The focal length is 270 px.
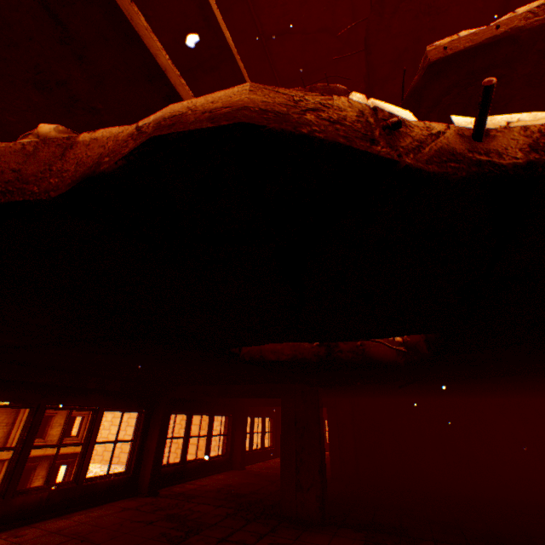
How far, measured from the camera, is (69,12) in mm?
2951

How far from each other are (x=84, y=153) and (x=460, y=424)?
12.0 meters

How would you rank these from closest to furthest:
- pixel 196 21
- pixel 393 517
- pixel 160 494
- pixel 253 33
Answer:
pixel 196 21 → pixel 393 517 → pixel 160 494 → pixel 253 33

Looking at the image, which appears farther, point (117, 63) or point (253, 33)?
point (253, 33)

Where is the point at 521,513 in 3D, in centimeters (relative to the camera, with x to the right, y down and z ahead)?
(598, 578, 654)

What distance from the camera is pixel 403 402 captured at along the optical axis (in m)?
9.95

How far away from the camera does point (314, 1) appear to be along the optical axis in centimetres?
725

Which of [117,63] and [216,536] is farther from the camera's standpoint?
[216,536]

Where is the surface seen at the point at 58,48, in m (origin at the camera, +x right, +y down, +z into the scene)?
(-2.55, -2.67, 3.24)

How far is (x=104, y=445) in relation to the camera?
4928cm

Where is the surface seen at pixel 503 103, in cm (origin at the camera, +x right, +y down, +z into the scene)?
(317, -232, 373)

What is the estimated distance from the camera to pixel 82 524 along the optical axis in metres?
5.09

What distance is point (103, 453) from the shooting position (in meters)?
48.6

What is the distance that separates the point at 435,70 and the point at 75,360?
698cm

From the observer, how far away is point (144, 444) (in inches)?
303

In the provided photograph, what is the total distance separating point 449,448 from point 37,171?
39.4 feet

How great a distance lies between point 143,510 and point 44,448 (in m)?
19.3

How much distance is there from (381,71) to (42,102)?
6.45m

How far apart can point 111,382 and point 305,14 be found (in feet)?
36.6

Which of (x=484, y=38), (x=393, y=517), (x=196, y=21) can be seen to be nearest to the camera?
(x=484, y=38)

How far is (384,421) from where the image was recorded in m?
9.91

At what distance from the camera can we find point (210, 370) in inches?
215

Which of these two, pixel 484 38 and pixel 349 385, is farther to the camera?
pixel 349 385
